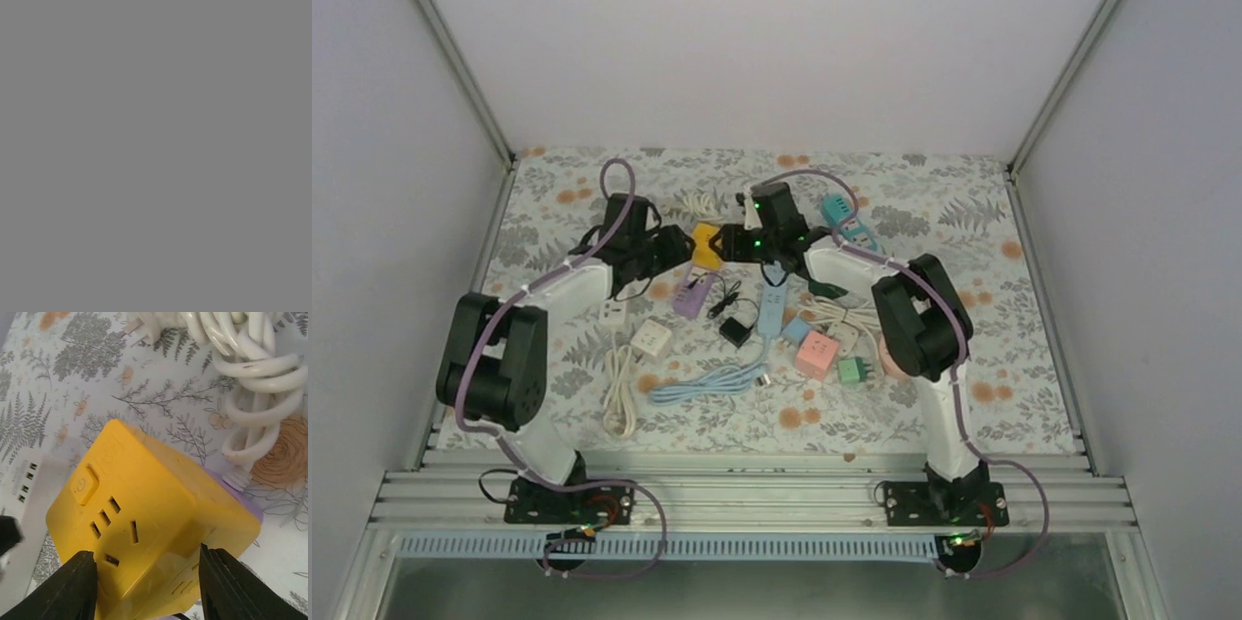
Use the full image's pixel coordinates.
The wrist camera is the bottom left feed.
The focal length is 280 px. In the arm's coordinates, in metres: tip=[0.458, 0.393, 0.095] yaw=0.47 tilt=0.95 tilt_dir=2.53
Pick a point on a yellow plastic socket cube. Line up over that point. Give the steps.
Yellow plastic socket cube: at (151, 505)
Going straight down, the gripper lands at: (154, 566)
Gap right in the picture: about 0.007 m
Gap up in the picture: about 0.019 m
Picture right, in the arm's axes = (cos(yaw), sin(yaw)) = (cos(0.47), sin(0.47)) = (0.892, 0.453)
Picture up, in the arm's axes = (-sin(yaw), cos(yaw)) = (-0.453, 0.892)
Move = gap right * picture right + gap up * picture up = 0.007 * (0.892, 0.453) + 0.019 * (-0.453, 0.892) = (-0.002, 0.020) m
Target = tip + move = (0.458, 0.393) + (-0.002, 0.020) = (0.456, 0.413) m
Length of the move = sqrt((-0.002)^2 + 0.020^2) = 0.02010 m
Lined up to begin with (within 0.02 m)? 0.02010 >= 0.02, so no
